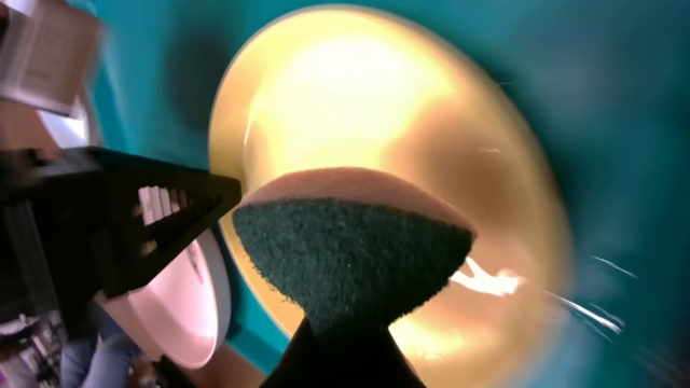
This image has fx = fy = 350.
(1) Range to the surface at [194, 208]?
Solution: 7.5 in.
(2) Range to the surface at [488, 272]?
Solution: 5.3 in.
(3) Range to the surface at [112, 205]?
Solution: 5.7 in.
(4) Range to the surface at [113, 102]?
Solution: 11.8 in.
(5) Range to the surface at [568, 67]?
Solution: 3.9 in.
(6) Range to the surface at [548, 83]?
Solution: 4.1 in.
